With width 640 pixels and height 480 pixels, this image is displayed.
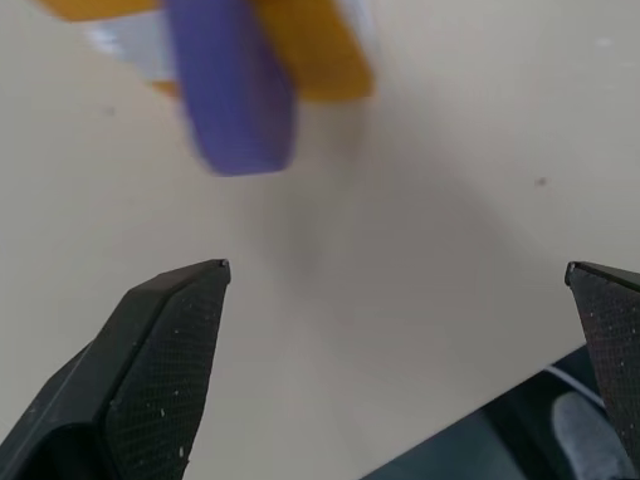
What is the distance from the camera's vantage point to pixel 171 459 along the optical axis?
0.074 meters

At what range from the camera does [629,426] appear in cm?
7.8

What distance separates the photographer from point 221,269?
10.1cm

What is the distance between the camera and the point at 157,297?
0.078 meters

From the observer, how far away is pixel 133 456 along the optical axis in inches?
2.55

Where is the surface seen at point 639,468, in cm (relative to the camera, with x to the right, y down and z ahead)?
(5.0, 3.6, 7.5)

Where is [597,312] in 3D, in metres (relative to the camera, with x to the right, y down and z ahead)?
(0.052, 0.014, 0.089)

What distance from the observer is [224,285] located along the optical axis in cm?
10.3

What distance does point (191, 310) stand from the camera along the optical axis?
3.36 inches

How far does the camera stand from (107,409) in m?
0.060

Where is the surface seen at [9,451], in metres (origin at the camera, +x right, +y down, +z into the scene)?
(-0.035, 0.024, 0.057)

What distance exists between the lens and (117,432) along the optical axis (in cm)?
6.1
